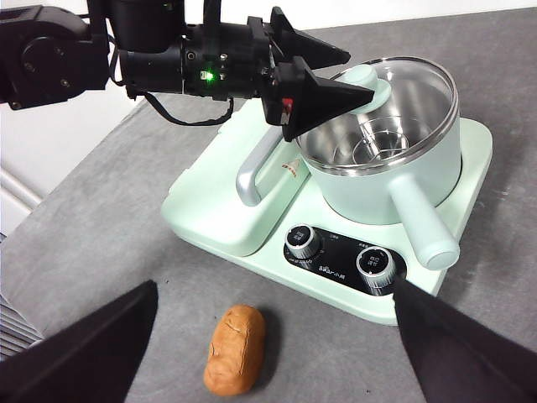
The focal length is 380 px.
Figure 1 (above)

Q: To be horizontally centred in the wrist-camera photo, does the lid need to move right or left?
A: Left.
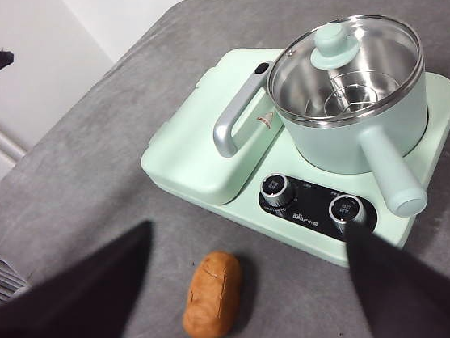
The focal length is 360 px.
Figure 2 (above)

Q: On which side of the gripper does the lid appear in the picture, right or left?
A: Right.
